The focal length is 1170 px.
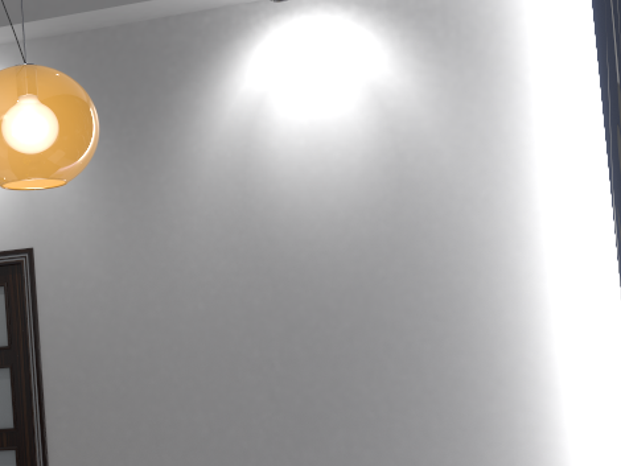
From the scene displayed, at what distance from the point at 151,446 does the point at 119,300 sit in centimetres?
79

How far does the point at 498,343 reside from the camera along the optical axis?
572 centimetres

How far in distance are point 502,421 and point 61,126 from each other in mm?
3409

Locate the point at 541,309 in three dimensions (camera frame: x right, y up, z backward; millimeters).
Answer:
(1090, -368, -5690)

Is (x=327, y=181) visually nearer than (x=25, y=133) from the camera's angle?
No

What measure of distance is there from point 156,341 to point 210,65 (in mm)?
1469

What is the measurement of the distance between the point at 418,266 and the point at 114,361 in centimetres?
167

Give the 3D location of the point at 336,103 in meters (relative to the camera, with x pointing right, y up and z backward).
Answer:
(0.12, 0.65, -5.98)

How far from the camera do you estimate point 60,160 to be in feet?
9.51

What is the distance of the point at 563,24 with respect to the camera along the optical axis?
578cm

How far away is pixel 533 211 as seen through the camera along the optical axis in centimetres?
574

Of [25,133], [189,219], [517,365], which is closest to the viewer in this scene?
[25,133]

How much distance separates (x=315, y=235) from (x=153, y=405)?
1.23 m

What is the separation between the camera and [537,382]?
5665mm

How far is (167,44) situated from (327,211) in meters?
1.25

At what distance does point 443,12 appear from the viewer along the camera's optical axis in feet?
19.4

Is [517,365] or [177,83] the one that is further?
[177,83]

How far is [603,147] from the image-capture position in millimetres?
5696

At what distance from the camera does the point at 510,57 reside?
5.82 metres

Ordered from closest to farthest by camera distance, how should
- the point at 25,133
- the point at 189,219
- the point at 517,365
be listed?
the point at 25,133 → the point at 517,365 → the point at 189,219

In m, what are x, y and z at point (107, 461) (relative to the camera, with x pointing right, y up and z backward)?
(-1.07, -1.21, -6.07)

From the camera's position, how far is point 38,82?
2.88m

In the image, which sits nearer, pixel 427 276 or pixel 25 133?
pixel 25 133
